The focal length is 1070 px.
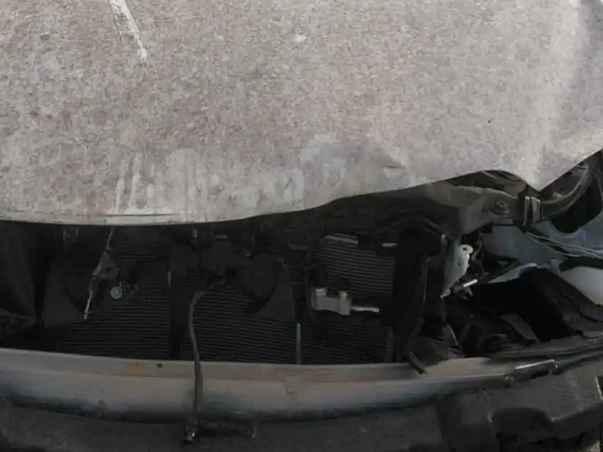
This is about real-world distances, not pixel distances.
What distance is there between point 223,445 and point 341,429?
0.70 ft

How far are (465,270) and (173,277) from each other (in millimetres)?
583

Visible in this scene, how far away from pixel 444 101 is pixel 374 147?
0.19 m

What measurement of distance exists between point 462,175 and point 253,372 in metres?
0.52

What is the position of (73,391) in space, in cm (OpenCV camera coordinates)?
(-41, 30, 192)

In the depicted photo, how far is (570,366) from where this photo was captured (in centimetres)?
207

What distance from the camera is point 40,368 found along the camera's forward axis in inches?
75.6

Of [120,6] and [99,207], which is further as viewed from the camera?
[120,6]

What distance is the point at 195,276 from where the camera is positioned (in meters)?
2.01

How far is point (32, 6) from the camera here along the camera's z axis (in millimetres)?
2122

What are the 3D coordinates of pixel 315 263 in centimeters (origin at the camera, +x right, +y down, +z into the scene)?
(2, 7, 210)

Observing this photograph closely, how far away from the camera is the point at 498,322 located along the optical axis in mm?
2316

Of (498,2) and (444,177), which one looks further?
(498,2)

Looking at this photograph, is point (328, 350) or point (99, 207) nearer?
point (99, 207)

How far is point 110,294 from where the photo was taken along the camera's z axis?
2061 millimetres

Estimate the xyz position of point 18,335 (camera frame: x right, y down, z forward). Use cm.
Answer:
(-55, 21, 207)

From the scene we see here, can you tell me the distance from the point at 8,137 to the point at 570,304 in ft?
3.96

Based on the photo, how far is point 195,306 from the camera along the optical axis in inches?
84.6

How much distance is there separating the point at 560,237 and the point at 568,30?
46cm

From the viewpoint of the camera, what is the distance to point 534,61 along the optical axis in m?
2.10

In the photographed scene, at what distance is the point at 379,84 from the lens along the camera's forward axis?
1.97 m
